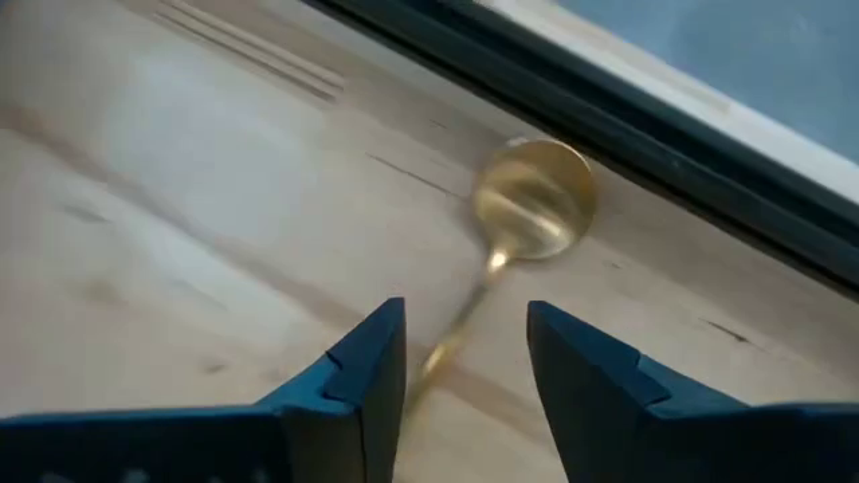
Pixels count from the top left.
Operator: the gold spoon at 533,201 relative to the jaws, all three axes please
I need it in meters.
Robot: 0.020 m to the right, then 0.019 m up, then 0.039 m forward
